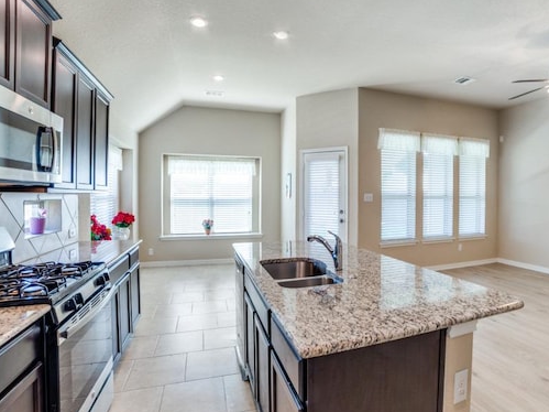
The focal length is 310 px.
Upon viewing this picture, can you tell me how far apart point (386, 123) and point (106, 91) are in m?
3.73

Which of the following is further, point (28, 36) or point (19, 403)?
point (28, 36)

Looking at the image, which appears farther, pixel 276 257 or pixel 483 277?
pixel 483 277

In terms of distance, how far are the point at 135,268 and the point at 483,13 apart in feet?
12.6

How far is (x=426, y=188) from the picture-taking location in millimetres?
5046

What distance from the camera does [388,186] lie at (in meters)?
4.79

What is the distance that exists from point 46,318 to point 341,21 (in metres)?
2.94

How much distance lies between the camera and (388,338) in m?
1.00

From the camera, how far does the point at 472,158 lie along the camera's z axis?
5.35 meters

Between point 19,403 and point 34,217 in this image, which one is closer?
point 19,403

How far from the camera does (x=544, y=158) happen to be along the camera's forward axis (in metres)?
4.78

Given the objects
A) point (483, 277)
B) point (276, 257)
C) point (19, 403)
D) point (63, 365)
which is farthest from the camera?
point (483, 277)

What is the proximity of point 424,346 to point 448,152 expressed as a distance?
4.86 meters

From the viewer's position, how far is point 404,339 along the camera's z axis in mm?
1137

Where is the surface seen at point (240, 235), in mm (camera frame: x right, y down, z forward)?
(-616, 542, 5940)

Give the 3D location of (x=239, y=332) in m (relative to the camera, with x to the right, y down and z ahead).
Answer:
(-0.26, 0.97, 2.45)

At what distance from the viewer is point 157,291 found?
14.3ft

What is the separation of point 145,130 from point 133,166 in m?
0.74

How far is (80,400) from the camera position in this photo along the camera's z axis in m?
1.62

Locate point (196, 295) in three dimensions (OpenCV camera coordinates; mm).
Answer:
(-991, 1155, 4143)

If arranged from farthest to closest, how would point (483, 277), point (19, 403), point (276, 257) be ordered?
point (483, 277), point (276, 257), point (19, 403)

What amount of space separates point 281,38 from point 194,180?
339cm

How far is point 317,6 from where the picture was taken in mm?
2498
